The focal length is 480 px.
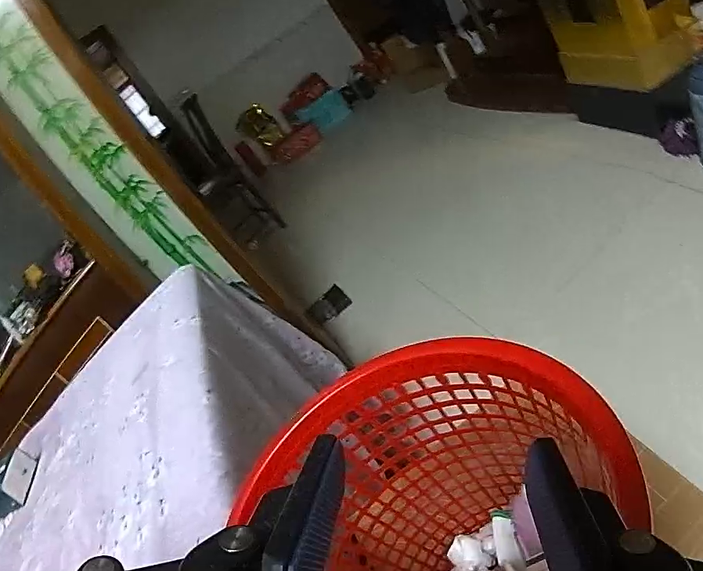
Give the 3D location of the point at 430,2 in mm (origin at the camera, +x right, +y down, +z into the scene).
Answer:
(413, -1743, 2562)

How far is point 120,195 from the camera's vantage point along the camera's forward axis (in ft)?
4.025

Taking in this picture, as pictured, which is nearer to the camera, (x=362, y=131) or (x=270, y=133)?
(x=362, y=131)

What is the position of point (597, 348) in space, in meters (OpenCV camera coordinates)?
(0.613, 0.153, 1.086)

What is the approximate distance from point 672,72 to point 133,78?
420.3 centimetres

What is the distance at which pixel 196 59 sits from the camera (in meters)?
3.985

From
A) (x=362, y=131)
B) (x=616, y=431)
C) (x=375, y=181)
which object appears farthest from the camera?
(x=362, y=131)

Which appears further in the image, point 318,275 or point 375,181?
point 375,181

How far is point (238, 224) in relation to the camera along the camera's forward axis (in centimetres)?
319.1

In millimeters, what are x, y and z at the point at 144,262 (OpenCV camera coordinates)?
(-596, -72, 1291)

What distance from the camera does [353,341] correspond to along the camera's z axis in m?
1.713

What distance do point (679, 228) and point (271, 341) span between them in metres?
1.189

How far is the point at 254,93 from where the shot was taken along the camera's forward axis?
4.273 meters

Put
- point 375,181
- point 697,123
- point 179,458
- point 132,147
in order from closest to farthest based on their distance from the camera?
point 179,458 → point 132,147 → point 697,123 → point 375,181

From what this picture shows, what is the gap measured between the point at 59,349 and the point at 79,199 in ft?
1.297

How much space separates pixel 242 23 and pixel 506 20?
2.582 meters

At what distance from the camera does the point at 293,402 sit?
1.874 ft

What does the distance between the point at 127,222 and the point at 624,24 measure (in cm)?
171.0

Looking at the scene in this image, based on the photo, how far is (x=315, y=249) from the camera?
247.5cm

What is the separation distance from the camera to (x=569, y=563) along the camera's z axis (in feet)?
0.217

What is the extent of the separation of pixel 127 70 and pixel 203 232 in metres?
3.609

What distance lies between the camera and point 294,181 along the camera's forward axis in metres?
3.637

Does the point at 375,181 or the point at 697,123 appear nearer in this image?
the point at 697,123
